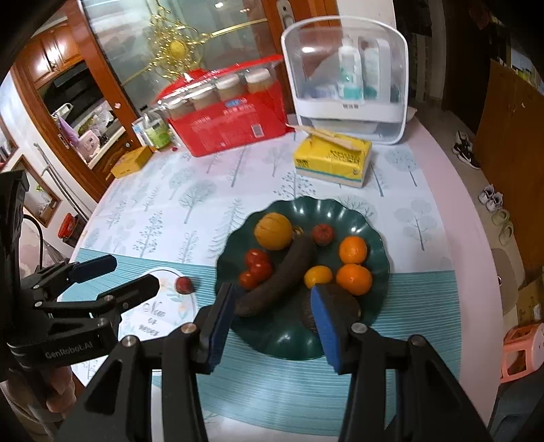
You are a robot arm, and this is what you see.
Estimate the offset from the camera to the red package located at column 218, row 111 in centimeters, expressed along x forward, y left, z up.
40.7, 12.6, 28.2
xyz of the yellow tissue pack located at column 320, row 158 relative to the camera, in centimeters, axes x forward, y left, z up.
34.0, -8.3, 13.1
